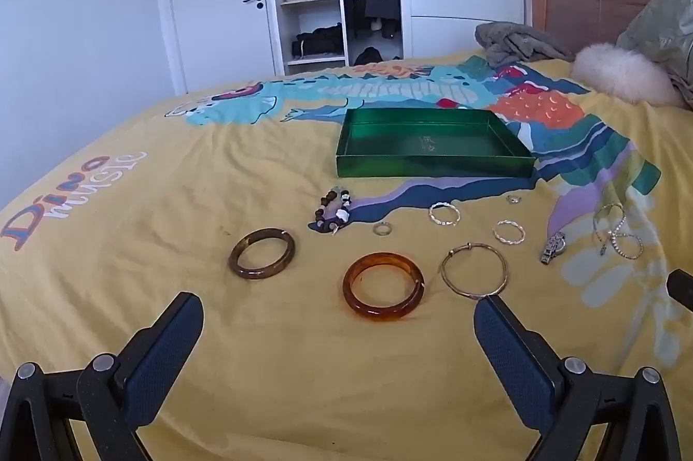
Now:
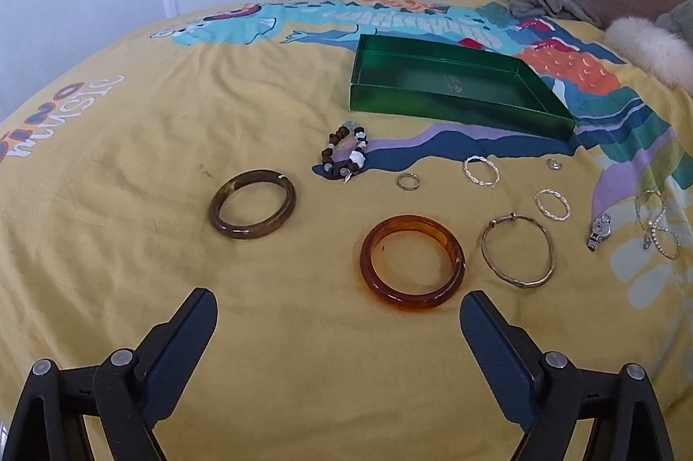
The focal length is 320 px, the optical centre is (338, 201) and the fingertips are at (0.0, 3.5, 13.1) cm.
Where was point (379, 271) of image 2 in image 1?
[357, 294]
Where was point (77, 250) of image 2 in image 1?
[123, 291]
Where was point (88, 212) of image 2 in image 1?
[130, 263]
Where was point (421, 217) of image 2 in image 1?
[390, 253]
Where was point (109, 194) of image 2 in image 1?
[148, 249]
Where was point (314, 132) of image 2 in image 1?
[309, 197]
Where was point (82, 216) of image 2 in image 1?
[126, 265]
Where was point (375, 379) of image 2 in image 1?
[353, 370]
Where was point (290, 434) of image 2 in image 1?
[289, 411]
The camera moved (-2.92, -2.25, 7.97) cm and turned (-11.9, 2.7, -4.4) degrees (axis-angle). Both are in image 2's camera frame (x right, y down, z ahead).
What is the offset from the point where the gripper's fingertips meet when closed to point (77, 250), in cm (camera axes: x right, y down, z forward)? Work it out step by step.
Match in image 1: (123, 291)
Lens distortion: too large to triangulate
Estimated depth ≈ 20.8 cm
Right of the camera ≈ -22.8 cm
Down from the camera ≈ 4.3 cm
Offset = (right, down, depth) − fingertips = (-22.8, 4.3, 20.8) − (0.0, 3.5, 13.1) = (-22.8, 0.8, 7.7) cm
Would the fingertips close on that exact spot? no
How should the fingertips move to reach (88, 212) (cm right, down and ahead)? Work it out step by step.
Match in image 1: (130, 263)
Lens distortion: too large to triangulate
Estimated depth ≈ 23.9 cm
Right of the camera ≈ -24.1 cm
Down from the camera ≈ 1.1 cm
Offset = (right, down, depth) − fingertips = (-24.1, 1.1, 23.9) − (0.0, 3.5, 13.1) = (-24.1, -2.4, 10.8) cm
Would the fingertips close on that exact spot? no
